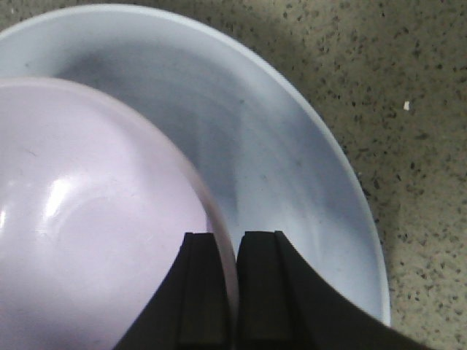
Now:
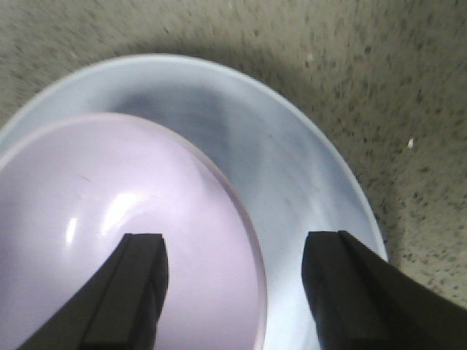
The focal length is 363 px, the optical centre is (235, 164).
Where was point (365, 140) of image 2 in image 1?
[354, 103]
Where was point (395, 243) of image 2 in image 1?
[389, 222]
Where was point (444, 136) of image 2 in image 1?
[445, 96]
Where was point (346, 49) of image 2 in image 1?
out of view
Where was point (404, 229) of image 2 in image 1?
[399, 205]
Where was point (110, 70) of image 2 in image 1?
[48, 26]
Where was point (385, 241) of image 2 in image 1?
[377, 221]
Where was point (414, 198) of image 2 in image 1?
[411, 170]
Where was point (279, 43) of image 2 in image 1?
out of view
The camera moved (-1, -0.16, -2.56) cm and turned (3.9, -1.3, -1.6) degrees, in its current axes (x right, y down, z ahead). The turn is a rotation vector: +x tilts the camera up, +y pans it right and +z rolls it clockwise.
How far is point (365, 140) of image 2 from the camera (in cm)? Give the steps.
Same point in image 1: (354, 103)
Lens distortion: small
With the camera's turn undone = (354, 103) rotated by (-3.9, 1.3, 1.6) degrees = (363, 131)
Parallax in y = 131 - 140 = -9 px, too small to triangulate
Depth ≈ 17.8 cm
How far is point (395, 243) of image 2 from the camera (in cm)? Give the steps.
Same point in image 1: (389, 222)
Lens distortion: small
With the camera's turn undone = (389, 222) rotated by (-3.9, 1.3, 1.6) degrees = (399, 253)
Parallax in y = 253 - 243 = 10 px
Pixels from centre = 253 - 164 = 89 px
Depth = (focal length * move down - pixels from centre * move ahead) / parallax = (363 * (-0.16) - 89 * (-2.56)) / 10 = (-58.08 - (-227.84)) / 10 = 169.76 / 10 = 17.0 cm
